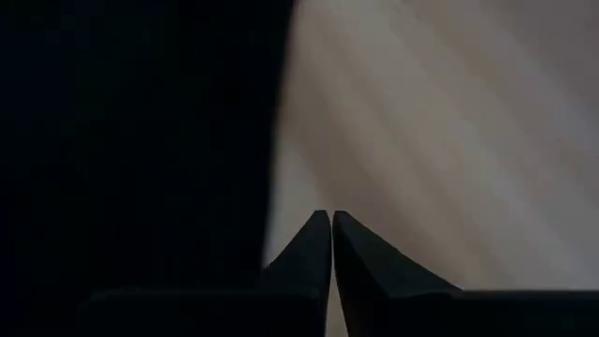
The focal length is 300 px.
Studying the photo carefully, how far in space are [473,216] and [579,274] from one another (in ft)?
0.161

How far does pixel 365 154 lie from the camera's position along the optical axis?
6.14 inches

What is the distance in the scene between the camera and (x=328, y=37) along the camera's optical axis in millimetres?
179

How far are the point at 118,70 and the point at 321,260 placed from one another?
179 millimetres

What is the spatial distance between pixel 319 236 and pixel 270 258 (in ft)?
0.229

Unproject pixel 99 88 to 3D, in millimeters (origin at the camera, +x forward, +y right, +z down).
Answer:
(177, -117, -48)

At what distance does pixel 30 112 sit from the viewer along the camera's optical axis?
171 millimetres

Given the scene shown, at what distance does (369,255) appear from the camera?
0.233 feet

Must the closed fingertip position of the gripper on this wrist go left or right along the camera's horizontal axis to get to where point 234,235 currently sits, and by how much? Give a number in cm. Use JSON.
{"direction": "left", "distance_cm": 4.2}

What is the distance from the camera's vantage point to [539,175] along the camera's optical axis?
14.8cm

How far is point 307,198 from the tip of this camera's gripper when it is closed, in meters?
0.042

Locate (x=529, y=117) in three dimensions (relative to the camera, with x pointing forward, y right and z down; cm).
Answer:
(15.8, 12.1, -2.8)

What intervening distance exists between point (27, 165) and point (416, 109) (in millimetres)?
212

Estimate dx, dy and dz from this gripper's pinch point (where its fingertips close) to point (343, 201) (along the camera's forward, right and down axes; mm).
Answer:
(40, 12, -3)

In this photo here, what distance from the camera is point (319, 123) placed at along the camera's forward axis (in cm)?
16.3

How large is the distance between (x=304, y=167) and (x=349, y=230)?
0.073 metres

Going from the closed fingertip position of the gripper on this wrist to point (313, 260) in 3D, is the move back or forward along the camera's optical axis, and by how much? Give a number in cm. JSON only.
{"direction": "back", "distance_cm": 4.1}

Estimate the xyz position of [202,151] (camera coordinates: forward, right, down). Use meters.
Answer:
(0.165, -0.052, -0.010)

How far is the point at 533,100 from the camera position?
0.528 ft

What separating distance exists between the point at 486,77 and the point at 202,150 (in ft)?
0.529

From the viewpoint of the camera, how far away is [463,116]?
0.160m

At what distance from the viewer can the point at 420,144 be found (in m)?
0.156
